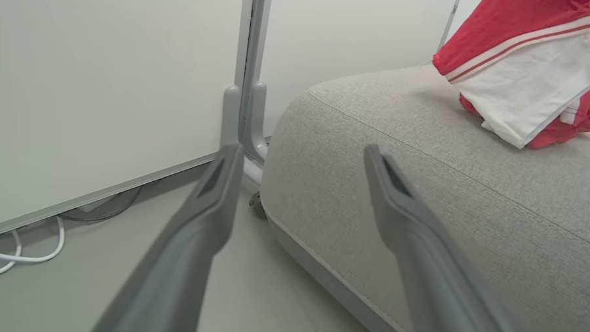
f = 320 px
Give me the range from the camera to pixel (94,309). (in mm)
509 millimetres

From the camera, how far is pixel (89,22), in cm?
44.7 centimetres

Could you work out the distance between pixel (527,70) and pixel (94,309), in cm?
67.5 centimetres

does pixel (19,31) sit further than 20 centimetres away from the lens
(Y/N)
Y

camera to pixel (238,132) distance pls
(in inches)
31.2 inches

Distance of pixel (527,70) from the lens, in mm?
347 millimetres

